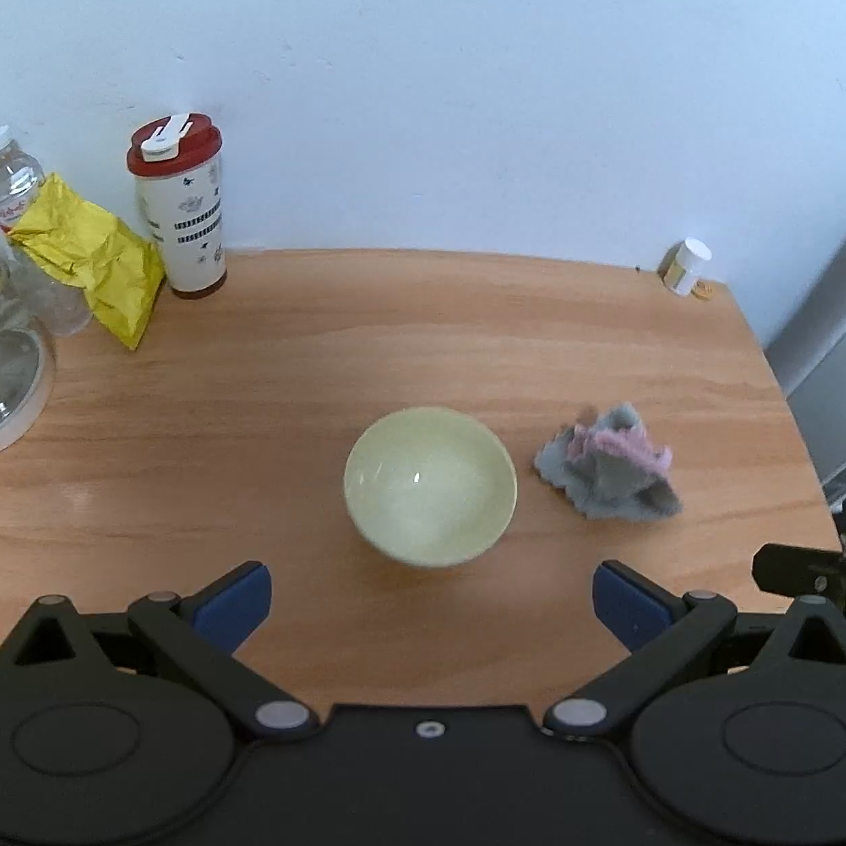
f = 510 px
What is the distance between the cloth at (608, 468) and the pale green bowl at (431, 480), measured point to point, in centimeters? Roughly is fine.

approx. 14 cm

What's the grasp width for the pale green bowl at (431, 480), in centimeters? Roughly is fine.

approx. 12 cm

